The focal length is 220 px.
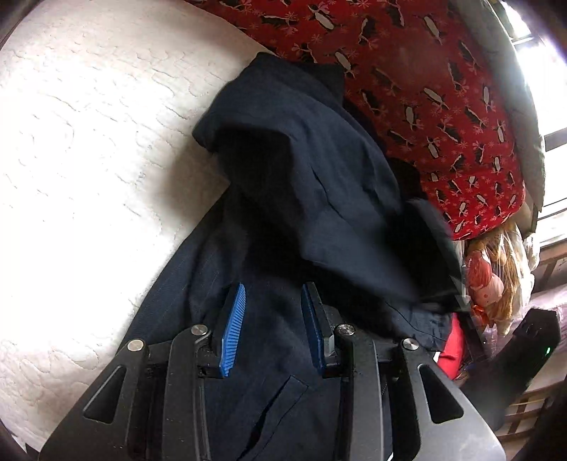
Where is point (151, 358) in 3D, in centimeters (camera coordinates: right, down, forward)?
(-4.8, 4.8, 6.2)

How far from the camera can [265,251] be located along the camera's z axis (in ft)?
0.445

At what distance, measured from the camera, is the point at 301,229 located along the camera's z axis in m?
0.109

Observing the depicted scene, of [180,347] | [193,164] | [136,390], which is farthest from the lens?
[193,164]

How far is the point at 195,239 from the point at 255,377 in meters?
0.094

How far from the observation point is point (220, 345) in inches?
2.75

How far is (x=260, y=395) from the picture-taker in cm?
11.3

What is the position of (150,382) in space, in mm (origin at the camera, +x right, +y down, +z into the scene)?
(-45, 53, 53)

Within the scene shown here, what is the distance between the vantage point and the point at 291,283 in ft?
0.461

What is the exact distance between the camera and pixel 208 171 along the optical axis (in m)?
0.135

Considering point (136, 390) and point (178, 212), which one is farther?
point (178, 212)

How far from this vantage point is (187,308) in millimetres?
104

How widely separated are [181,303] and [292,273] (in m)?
0.073

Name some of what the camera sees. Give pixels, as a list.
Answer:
- white quilted bed cover (82,170)
- red penguin-print blanket (418,85)

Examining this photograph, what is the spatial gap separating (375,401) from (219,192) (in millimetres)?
137

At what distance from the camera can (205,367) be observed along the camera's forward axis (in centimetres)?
6.2

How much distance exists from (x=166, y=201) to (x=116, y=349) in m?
0.092

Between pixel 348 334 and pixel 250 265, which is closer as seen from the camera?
pixel 348 334
